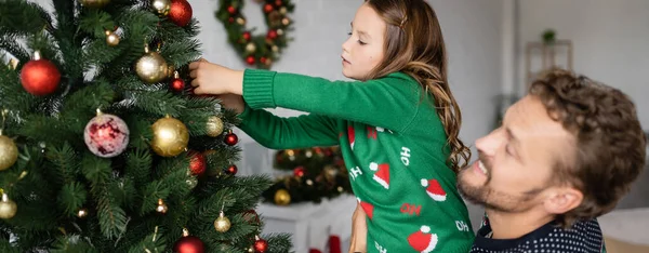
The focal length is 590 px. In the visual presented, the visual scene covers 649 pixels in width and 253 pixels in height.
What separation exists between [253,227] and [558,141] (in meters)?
0.56

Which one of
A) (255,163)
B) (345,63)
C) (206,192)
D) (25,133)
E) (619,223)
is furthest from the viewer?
(255,163)

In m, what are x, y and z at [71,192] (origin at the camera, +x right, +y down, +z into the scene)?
(-0.34, 0.09, 0.80)

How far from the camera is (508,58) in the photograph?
580 centimetres

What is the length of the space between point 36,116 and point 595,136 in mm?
896

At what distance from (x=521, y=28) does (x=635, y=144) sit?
5608 mm

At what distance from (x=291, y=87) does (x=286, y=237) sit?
1.11ft

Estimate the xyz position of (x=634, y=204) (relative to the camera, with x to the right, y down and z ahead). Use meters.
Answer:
(1.60, 0.40, 3.06)

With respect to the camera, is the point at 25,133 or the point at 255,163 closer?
the point at 25,133

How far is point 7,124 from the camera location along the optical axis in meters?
0.83

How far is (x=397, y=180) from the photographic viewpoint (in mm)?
1271

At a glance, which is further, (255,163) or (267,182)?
(255,163)

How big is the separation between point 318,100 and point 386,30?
1.00 feet

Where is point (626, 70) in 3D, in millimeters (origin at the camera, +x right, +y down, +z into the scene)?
(2987, -550, 5863)

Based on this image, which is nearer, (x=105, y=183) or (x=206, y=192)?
(x=105, y=183)

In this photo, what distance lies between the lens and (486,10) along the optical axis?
527cm

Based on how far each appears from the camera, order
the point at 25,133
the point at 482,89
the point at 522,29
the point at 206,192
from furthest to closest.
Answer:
the point at 522,29
the point at 482,89
the point at 206,192
the point at 25,133

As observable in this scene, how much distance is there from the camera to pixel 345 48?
52.2 inches

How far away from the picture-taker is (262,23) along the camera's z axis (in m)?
2.73

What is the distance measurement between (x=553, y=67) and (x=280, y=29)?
5.65 feet

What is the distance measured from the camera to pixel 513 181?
1110 millimetres

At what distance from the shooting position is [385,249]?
52.4 inches

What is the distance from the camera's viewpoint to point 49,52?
2.68 ft
